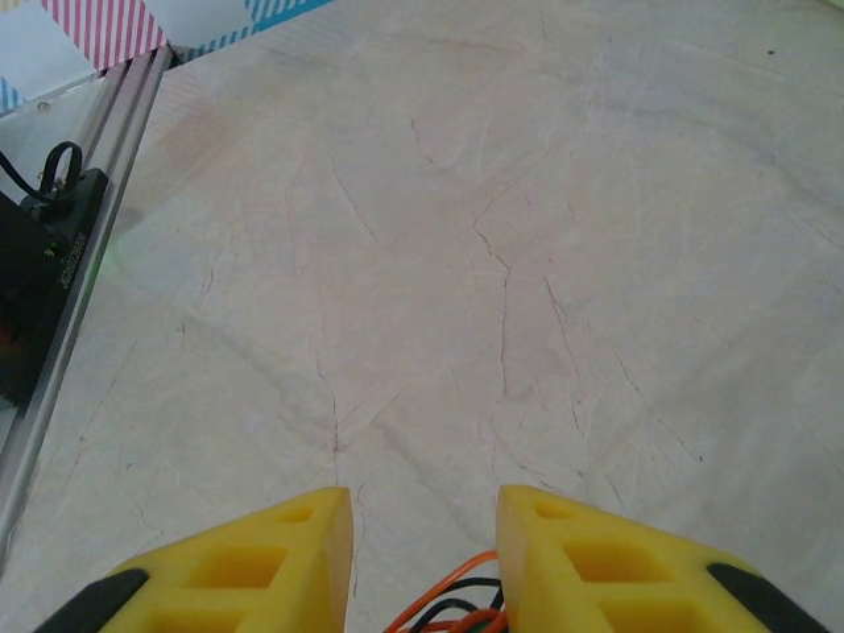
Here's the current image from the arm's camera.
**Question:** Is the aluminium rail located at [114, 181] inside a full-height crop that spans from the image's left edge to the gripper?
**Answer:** yes

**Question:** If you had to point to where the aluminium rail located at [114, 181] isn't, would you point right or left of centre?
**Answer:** right

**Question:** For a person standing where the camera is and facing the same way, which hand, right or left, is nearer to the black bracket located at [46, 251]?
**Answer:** left

